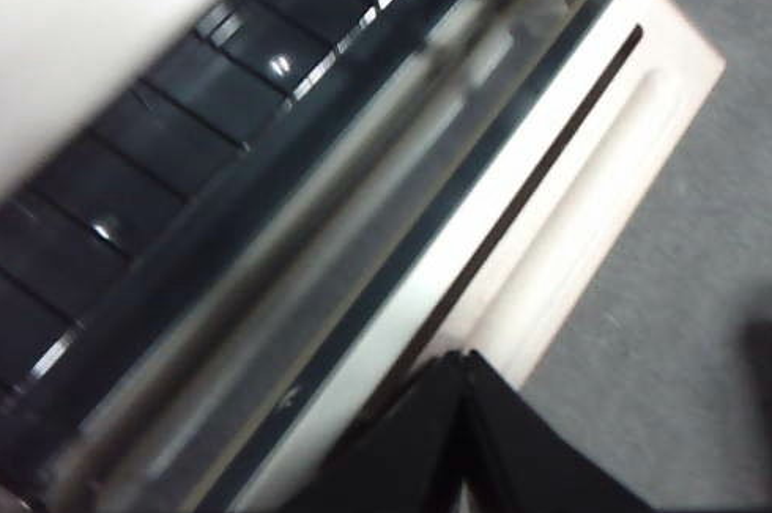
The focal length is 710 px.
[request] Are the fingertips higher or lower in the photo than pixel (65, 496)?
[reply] The fingertips are higher in the photo.
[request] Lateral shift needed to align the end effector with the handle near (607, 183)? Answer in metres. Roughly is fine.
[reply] 0.03 m right, approximately.
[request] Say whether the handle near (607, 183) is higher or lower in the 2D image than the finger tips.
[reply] In the 2D image, the handle near (607, 183) appears higher than the finger tips.
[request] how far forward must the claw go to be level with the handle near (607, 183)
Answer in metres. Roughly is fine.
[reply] The handle near (607, 183): 0.05 m.
